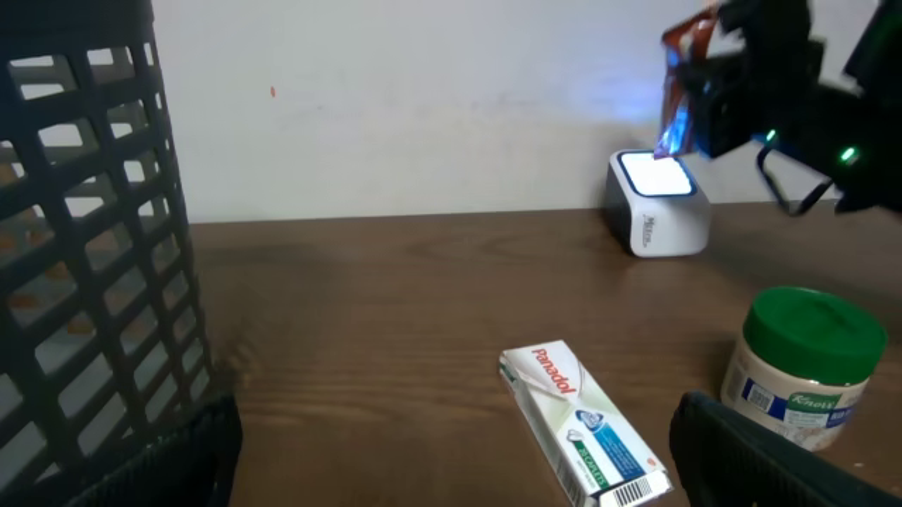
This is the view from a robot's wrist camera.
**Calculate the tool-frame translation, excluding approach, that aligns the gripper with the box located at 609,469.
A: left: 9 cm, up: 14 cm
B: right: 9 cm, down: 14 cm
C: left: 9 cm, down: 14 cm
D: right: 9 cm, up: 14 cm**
B: right: 9 cm, down: 14 cm

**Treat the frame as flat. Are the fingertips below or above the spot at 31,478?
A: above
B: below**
A: above

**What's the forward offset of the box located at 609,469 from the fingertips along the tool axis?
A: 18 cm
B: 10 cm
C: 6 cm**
B: 10 cm

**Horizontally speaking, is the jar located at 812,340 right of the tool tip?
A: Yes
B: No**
A: Yes

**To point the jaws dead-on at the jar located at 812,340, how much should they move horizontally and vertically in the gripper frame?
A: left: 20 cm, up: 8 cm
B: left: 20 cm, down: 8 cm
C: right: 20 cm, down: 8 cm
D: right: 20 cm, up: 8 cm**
C: right: 20 cm, down: 8 cm

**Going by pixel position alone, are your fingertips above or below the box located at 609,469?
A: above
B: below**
A: above

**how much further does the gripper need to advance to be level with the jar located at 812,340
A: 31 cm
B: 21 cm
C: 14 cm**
C: 14 cm

